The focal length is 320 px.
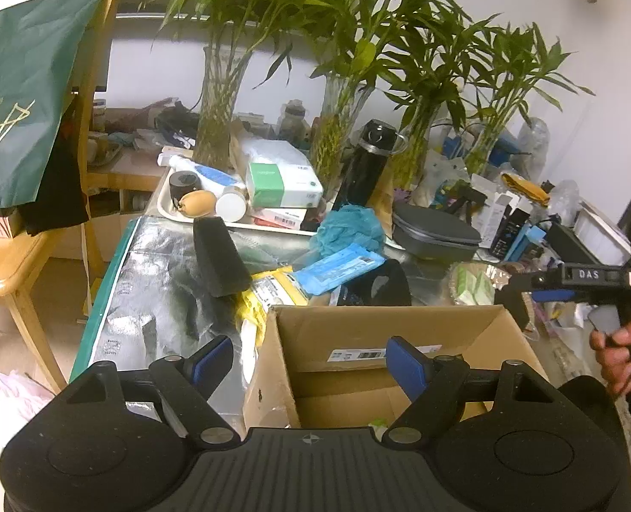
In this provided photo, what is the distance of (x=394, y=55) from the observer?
0.617 meters

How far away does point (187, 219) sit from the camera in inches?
20.43

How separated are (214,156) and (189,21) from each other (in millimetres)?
659

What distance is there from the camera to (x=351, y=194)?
587 mm

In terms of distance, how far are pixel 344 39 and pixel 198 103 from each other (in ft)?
2.200

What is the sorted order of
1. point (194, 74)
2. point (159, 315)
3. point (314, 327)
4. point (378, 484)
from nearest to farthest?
1. point (378, 484)
2. point (314, 327)
3. point (159, 315)
4. point (194, 74)

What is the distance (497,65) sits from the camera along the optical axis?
64.8cm

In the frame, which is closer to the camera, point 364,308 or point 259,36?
point 364,308

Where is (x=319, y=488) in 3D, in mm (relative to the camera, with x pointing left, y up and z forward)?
(-1, -40, 44)

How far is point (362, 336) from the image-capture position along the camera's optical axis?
0.248 meters

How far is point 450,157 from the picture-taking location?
47.04 inches

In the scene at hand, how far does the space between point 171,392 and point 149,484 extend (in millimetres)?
35

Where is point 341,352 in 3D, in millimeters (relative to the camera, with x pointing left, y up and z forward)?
(-22, -80, 255)

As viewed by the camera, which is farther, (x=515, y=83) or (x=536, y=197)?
(x=536, y=197)

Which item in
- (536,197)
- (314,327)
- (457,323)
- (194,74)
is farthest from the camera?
(194,74)

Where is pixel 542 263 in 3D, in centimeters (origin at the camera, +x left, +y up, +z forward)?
(-55.4, -1.2, 62.7)

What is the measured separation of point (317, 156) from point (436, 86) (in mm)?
324

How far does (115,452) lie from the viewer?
4.5cm

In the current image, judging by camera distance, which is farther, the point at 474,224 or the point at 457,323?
the point at 474,224

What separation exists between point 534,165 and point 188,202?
1472mm

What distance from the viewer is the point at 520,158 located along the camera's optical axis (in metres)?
1.173

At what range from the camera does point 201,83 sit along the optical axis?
3.167 ft

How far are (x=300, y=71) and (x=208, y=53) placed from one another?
603 millimetres
